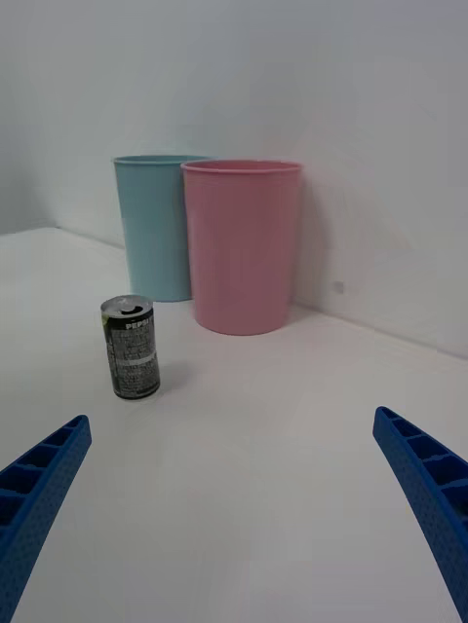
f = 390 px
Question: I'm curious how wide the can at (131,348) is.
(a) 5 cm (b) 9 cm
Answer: (a) 5 cm

